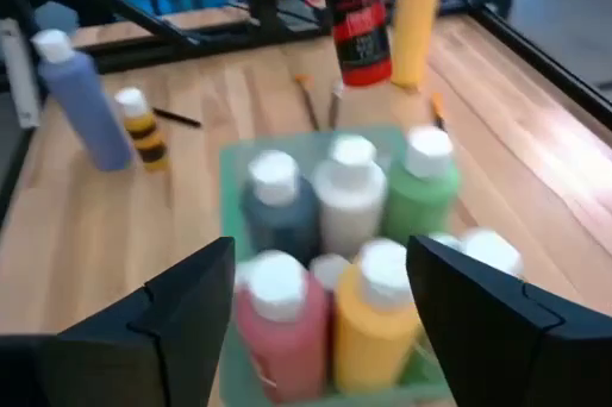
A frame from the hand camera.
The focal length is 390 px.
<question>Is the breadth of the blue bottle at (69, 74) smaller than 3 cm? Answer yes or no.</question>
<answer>no</answer>
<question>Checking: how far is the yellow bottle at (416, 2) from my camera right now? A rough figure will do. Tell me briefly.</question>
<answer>About 47 cm.</answer>
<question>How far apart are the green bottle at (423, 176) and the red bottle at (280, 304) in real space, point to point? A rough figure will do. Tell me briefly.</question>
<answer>My estimate is 13 cm.</answer>
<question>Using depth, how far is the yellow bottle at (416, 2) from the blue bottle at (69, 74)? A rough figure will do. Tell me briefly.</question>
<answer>I get 40 cm.</answer>
